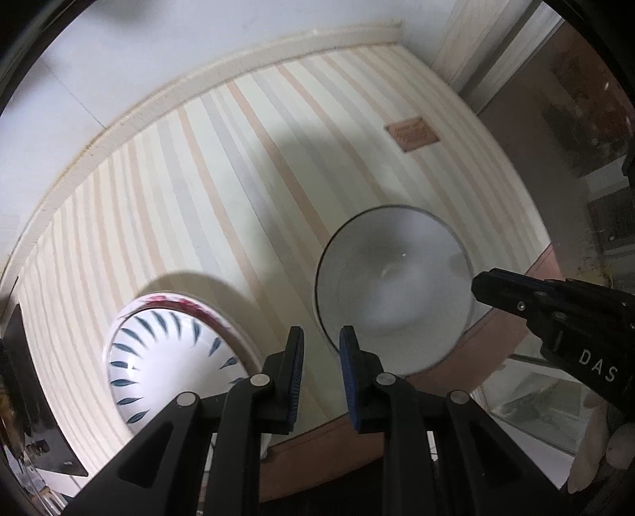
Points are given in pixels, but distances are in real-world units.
measured distance pixel (350,104) to pixel (348,161): 10 centimetres
measured distance pixel (526,224) to pixel (238,395): 45 centimetres
measured distance pixel (516,212) to pixel (301,129): 36 centimetres
pixel (516,212) depth from viewpoint: 30 centimetres
pixel (238,395)-pixel (230,156) closer to camera: pixel (238,395)
estimated depth of pixel (301,129): 29 centimetres
distance camera to pixel (350,104): 30 centimetres
